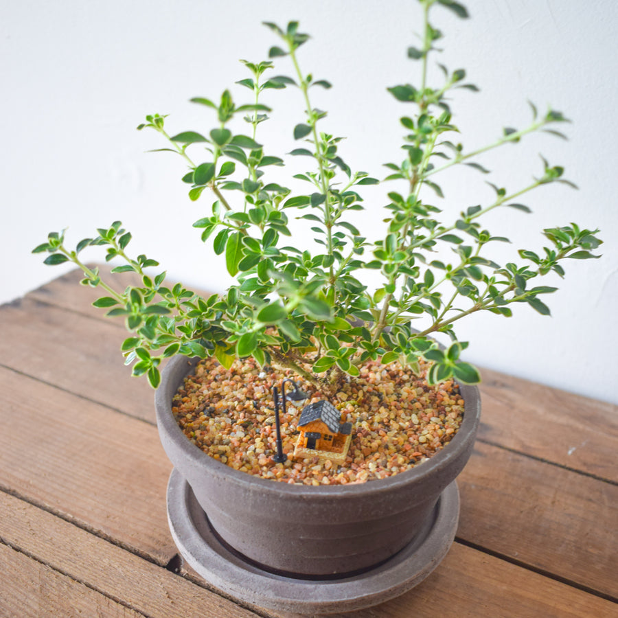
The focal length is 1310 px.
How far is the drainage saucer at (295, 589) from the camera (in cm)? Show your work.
Endpoints: (168, 527), (453, 540)
True span: about 13.8 cm
Span in pixels = sqrt((453 - 168)^2 + (540 - 527)^2) = 285 px
Distance = focal length * true span / span in pixels = 1310 * 13.8 / 285 = 63.4 cm
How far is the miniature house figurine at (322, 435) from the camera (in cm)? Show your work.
Endpoints: (322, 400), (322, 457)
True span: about 2.8 cm
Span in pixels = 457 - 400 = 57 px
Distance = focal length * true span / span in pixels = 1310 * 2.8 / 57 = 64.4 cm
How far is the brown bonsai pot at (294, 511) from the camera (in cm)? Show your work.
Endpoints: (154, 413), (474, 446)
True span: about 14.9 cm
Span in pixels = sqrt((474 - 154)^2 + (446 - 413)^2) = 322 px
Distance = focal length * true span / span in pixels = 1310 * 14.9 / 322 = 60.6 cm
